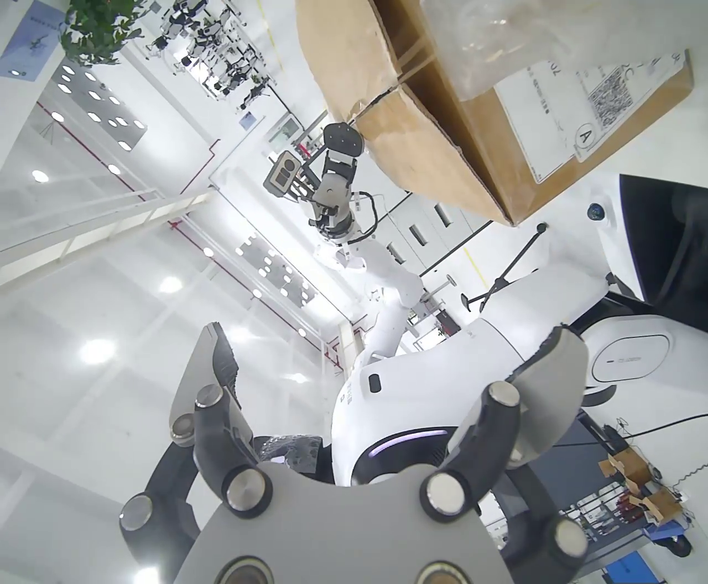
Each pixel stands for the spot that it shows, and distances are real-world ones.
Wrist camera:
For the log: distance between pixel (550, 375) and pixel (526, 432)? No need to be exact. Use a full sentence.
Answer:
Pixel (526, 432) lies at a distance from pixel (550, 375) of about 0.02 m.
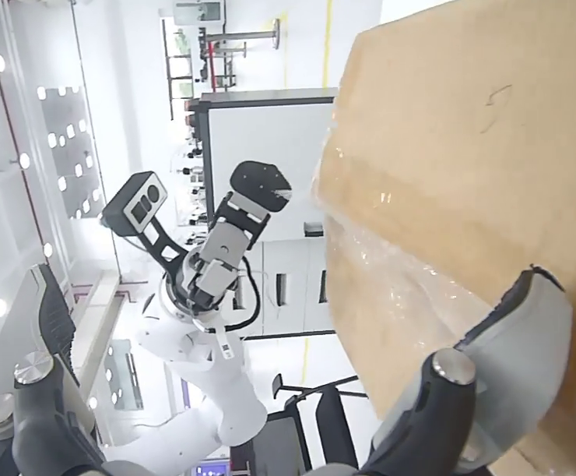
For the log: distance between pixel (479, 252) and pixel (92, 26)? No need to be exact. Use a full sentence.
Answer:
Pixel (92, 26) lies at a distance from pixel (479, 252) of about 5.53 m.
